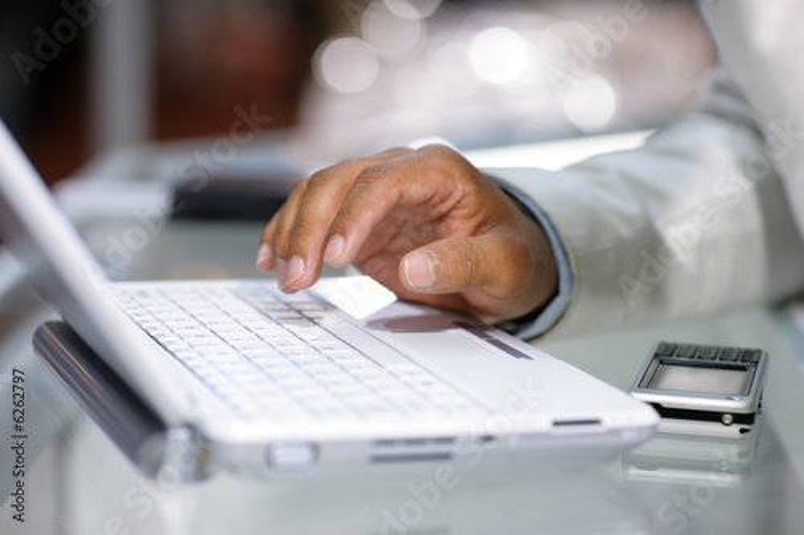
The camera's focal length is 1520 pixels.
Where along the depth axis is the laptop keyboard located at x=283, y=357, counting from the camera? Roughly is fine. 760 mm
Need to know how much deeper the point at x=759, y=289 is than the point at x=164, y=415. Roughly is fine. 351 mm
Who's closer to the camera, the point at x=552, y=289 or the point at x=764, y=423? the point at x=764, y=423
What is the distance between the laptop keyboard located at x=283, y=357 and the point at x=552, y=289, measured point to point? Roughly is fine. 228 mm
